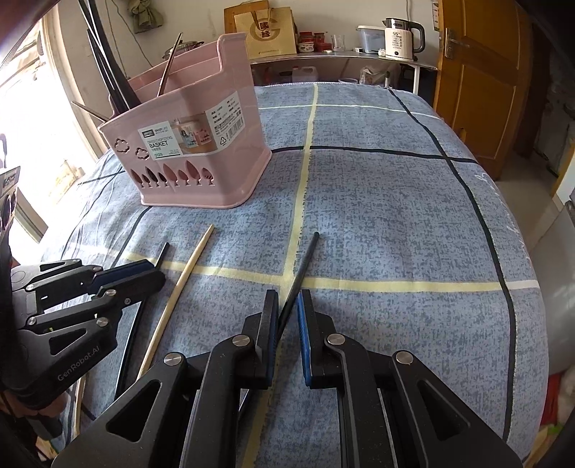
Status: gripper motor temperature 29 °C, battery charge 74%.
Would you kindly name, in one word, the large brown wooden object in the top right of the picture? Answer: Door
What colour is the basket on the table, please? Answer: The basket is pink.
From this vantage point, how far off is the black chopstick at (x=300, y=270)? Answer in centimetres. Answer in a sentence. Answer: The range from the camera to the black chopstick at (x=300, y=270) is 13.8 cm.
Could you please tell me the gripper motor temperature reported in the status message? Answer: 29 °C
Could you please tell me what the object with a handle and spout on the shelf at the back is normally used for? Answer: It is normally used for boiling water.
